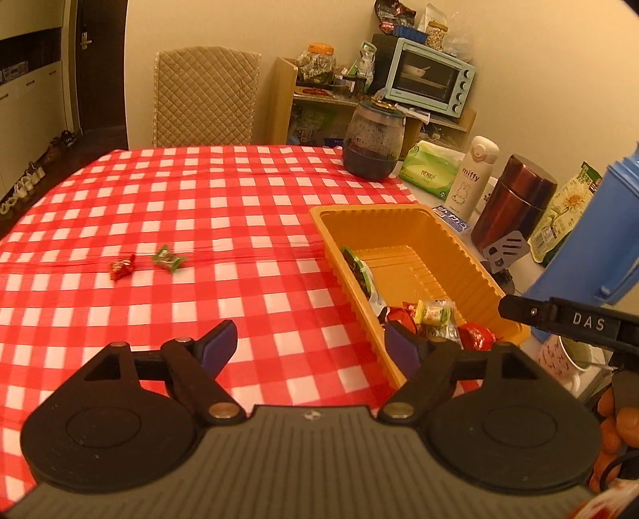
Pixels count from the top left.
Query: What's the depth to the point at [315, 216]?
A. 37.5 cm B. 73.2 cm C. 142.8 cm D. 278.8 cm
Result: A.
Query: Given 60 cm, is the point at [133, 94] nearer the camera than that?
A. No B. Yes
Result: A.
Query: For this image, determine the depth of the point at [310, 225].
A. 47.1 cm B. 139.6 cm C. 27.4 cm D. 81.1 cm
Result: A.
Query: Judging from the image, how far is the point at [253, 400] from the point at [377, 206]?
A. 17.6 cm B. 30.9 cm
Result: B.
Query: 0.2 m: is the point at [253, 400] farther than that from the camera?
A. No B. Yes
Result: B.
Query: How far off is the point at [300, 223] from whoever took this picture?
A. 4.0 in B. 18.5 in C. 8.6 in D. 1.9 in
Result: B.
